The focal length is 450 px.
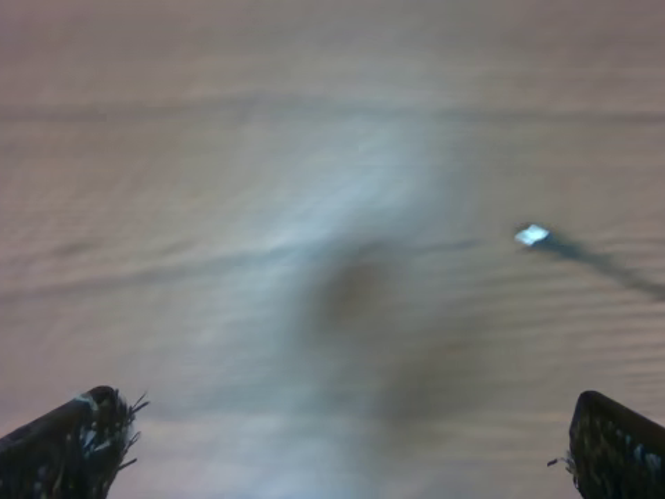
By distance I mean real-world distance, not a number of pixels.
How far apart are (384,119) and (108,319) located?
229 mm

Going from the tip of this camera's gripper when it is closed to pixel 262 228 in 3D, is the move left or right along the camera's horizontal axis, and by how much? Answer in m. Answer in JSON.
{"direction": "left", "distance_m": 0.051}

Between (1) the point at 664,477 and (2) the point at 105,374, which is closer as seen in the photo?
(1) the point at 664,477

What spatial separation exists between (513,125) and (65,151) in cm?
30.0

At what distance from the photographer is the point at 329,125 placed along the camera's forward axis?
298 mm

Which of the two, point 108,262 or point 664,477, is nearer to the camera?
point 664,477

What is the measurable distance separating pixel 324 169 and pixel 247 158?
0.052 meters

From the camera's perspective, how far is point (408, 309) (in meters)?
0.299

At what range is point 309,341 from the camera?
0.994 ft

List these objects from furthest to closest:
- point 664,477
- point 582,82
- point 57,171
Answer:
1. point 57,171
2. point 582,82
3. point 664,477

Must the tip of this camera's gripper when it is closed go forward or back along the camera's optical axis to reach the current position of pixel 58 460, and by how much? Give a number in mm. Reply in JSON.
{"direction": "back", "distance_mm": 20}

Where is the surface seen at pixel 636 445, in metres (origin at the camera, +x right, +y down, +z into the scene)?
(0.051, 0.033, 0.072)

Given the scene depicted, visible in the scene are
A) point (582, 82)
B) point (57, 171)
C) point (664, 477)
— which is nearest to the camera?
point (664, 477)

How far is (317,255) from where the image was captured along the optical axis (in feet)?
0.987

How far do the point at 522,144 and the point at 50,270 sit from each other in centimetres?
32.8

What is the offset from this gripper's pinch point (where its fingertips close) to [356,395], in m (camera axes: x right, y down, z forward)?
(0.012, 0.064, 0.207)

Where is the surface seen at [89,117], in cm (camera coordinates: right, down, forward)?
(-16.2, -8.9, 30.7)

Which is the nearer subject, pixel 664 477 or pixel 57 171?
pixel 664 477

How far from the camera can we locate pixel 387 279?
0.980 feet

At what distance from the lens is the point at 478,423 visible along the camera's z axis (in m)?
0.298

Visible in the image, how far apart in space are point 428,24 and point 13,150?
11.45 inches

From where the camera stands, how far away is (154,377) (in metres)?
0.310

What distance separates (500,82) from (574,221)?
0.104m

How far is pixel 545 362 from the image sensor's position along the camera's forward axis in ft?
0.966

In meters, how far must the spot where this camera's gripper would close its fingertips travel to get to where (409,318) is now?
0.210

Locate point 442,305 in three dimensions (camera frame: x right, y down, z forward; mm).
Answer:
(74, 37, 297)

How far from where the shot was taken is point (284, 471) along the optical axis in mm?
307
